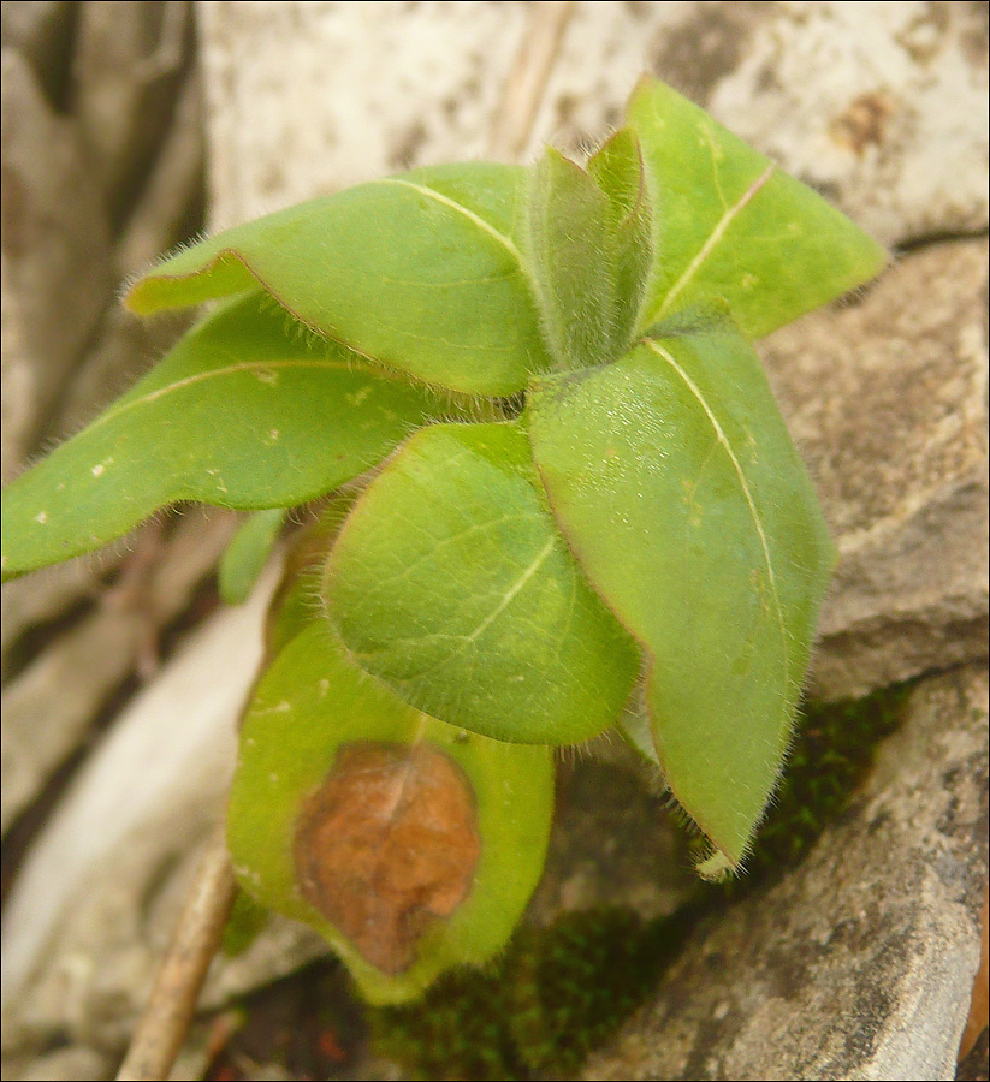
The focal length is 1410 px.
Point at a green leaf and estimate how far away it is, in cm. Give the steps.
Position in the image: (695, 552)
Edge pixels: (647, 345), (739, 860)
Size in the image = √((739 − 647)² + (860 − 345)²) = 523 px
Physical size ≈ 3.8 cm
Distance = focal length × physical size / size in the image = 1410 × 3.8 / 523 = 10.2 cm
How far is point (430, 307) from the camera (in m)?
0.112
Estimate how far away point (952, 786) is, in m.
0.126
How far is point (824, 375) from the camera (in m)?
0.148
